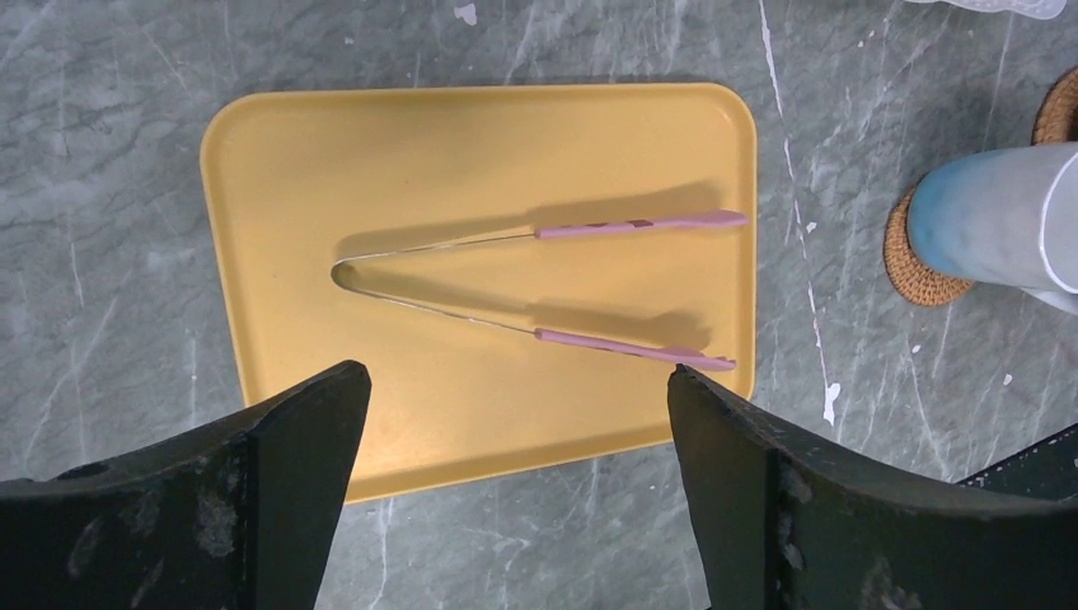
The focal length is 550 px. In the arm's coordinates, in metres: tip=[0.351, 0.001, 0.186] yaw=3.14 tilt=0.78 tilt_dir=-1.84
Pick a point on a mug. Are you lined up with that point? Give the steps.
Mug: pixel (993, 206)
Going straight down, the gripper lands at: (451, 297)
Error right in the image ≈ 0.312 m
Error up in the image ≈ 0.056 m
Image right, in the arm's axes = (cos(yaw), sin(yaw)) = (cos(3.14), sin(3.14)) = (-1.000, 0.002)
Image up, in the arm's axes = (-sin(yaw), cos(yaw)) = (-0.002, -1.000)
Move = error right · image right + error up · image up = 0.312 · (-1.000, 0.002) + 0.056 · (-0.002, -1.000) = (-0.312, -0.055) m
Goal = tip + move = (0.351, 0.001) + (-0.312, -0.055) = (0.039, -0.054) m
Length of the move = √((-0.312)² + (-0.055)²) = 0.317 m
Lined up (within 0.02 m)? 0.317 ≥ 0.02, so no
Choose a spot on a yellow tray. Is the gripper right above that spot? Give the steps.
Yellow tray: pixel (346, 172)
Going straight down, the gripper lands at: (451, 297)
Error right in the image ≈ -0.055 m
Error up in the image ≈ 0.068 m
Image right, in the arm's axes = (cos(yaw), sin(yaw)) = (cos(3.14), sin(3.14)) = (-1.000, 0.002)
Image up, in the arm's axes = (-sin(yaw), cos(yaw)) = (-0.002, -1.000)
Move = error right · image right + error up · image up = -0.055 · (-1.000, 0.002) + 0.068 · (-0.002, -1.000) = (0.055, -0.068) m
Goal = tip + move = (0.351, 0.001) + (0.055, -0.068) = (0.406, -0.067) m
Length of the move = √(0.055² + (-0.068)²) = 0.087 m
Lined up (within 0.02 m)? 0.087 ≥ 0.02, so no
